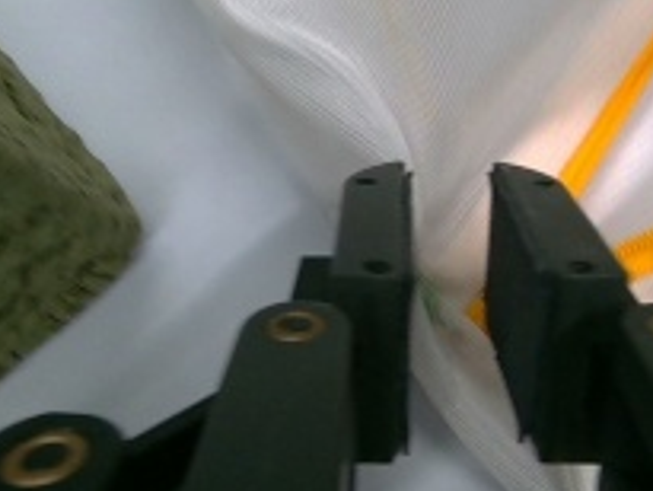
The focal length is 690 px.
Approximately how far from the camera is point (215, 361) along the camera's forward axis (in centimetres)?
12.7

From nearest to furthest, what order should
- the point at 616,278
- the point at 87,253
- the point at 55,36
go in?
1. the point at 616,278
2. the point at 87,253
3. the point at 55,36

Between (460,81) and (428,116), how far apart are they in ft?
0.033

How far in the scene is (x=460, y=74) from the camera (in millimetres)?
125

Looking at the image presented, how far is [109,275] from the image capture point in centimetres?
12.6

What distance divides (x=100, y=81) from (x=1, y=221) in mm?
55

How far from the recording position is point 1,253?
0.099 m

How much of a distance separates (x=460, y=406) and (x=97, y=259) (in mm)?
63

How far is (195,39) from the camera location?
0.139m

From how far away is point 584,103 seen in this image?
4.89 inches

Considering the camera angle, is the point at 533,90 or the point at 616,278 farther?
the point at 533,90

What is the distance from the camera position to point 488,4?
129 millimetres

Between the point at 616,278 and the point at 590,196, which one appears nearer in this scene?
the point at 616,278

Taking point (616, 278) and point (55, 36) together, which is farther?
point (55, 36)

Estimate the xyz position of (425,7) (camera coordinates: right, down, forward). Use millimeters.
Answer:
(19, -46, 130)

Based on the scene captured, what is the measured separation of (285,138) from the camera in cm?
13.2

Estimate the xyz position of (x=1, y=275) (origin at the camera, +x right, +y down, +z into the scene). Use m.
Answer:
(-0.045, 0.004, 0.103)

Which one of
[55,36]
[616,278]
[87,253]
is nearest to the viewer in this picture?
[616,278]

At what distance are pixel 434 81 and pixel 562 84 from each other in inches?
0.95

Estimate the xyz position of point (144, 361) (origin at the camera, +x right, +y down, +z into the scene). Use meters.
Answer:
(-0.032, 0.021, 0.128)

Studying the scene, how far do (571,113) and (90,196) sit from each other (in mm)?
84

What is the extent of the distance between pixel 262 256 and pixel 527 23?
0.219 feet

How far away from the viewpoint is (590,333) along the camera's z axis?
0.247 ft
